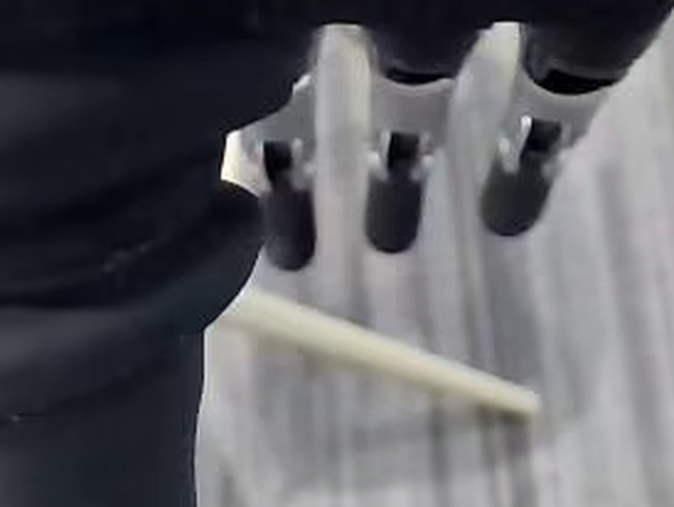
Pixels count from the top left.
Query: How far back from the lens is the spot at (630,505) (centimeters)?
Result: about 58.7 cm
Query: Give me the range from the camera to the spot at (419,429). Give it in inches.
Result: about 28.8 in
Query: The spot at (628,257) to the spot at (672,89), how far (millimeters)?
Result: about 149 mm
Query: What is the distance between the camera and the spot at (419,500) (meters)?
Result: about 0.716 m
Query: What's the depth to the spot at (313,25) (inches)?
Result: about 3.1 in
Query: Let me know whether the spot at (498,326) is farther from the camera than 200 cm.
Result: no
